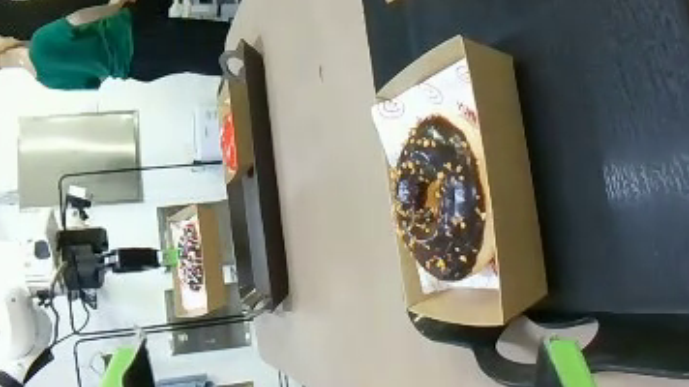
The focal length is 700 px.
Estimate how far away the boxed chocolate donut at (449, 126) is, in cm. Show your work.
Actual span ≈ 14.6 cm
Edge pixels: (435, 49), (484, 325)
Apparent span = √((484 - 435)² + (325 - 49)²) = 280 px
Distance from the camera = focal length · actual span / apparent span = 700 · 14.6 / 280 = 36.5 cm
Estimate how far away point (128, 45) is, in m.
2.874
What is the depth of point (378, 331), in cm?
59.4
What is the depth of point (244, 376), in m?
4.208
